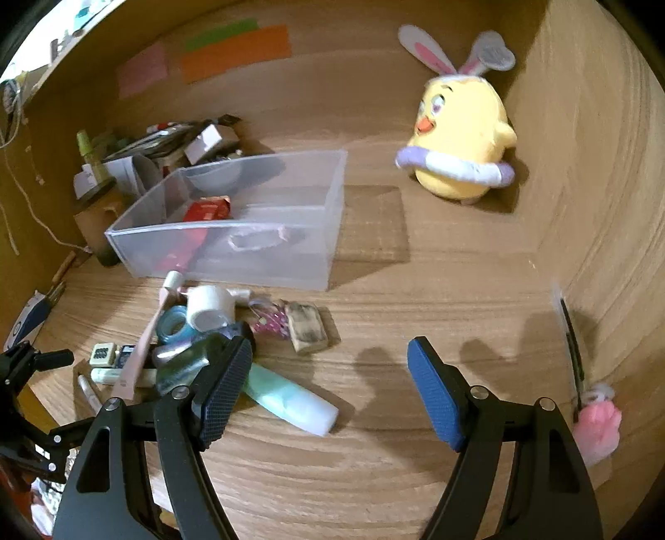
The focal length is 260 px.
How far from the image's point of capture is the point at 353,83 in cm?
32.1

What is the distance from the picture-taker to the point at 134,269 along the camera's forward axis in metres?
0.25

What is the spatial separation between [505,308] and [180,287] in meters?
0.31

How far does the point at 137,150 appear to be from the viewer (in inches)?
11.06

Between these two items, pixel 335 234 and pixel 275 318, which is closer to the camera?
pixel 275 318

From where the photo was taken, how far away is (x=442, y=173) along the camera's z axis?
24.7 cm

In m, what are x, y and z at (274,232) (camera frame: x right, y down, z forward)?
(-0.038, -0.031, 0.181)

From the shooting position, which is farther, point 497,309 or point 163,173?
point 163,173

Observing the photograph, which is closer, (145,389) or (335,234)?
(145,389)

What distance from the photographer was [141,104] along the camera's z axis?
1.080 feet

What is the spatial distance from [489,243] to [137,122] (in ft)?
2.17

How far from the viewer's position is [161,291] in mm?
213

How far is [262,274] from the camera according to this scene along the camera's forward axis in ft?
0.72

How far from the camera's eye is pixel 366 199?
33.4 cm

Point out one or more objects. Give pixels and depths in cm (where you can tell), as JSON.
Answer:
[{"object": "pen", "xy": [89, 389]}, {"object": "red packet", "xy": [208, 210], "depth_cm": 30.3}]

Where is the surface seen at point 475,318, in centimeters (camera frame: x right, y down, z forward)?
(12.2, 3.6, 18.5)

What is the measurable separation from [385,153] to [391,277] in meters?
0.28

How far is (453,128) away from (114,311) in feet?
1.48
